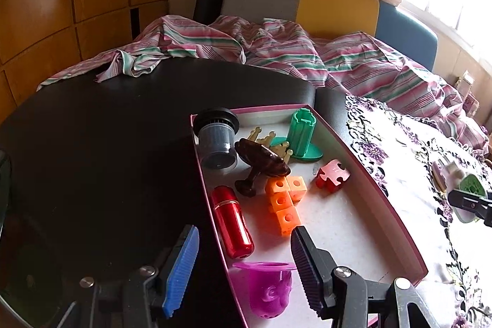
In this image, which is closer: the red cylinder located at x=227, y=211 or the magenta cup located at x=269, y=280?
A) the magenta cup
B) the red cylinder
A
